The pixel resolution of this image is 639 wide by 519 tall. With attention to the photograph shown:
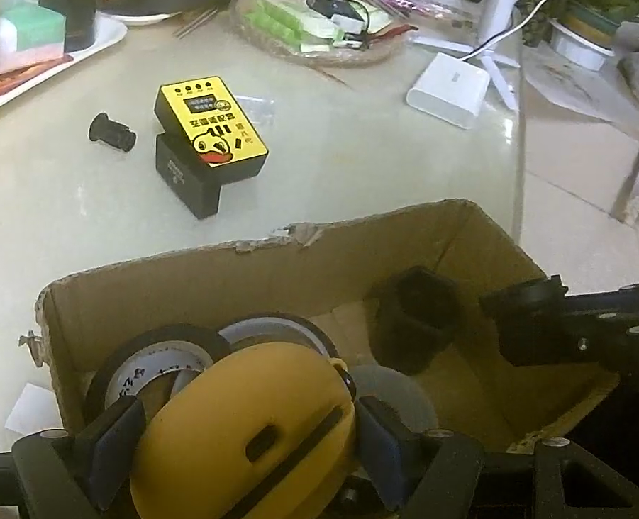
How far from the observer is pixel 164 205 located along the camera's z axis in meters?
0.35

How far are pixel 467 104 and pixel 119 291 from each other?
1.491 ft

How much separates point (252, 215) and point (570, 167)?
126.2 centimetres

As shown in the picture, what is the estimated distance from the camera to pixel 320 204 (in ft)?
1.29

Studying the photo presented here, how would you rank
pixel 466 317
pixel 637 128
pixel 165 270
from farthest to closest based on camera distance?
pixel 637 128, pixel 466 317, pixel 165 270

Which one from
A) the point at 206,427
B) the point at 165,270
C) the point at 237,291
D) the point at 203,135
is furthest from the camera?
the point at 203,135

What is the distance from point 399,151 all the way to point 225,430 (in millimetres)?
399

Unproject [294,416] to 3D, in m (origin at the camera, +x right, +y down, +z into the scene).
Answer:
(-0.006, 0.038, 0.125)

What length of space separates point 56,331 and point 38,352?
0.02 meters

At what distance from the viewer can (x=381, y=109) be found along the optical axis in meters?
0.53

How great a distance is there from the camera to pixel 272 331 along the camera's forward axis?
240mm

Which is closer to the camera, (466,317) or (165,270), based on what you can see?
(165,270)

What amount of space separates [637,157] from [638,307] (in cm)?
133.0

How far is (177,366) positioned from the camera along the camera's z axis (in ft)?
0.72

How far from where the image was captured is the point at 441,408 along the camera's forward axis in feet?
0.92

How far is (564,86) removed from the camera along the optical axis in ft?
4.29

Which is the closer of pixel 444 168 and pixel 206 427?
pixel 206 427

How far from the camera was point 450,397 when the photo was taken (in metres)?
0.28

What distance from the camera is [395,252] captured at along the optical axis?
0.968ft

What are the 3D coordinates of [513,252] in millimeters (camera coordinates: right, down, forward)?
(105, -5, 271)

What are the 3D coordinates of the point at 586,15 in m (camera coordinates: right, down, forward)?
(0.903, -0.799, 1.444)

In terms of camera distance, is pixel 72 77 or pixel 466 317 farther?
pixel 72 77

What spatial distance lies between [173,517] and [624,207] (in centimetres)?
156.4
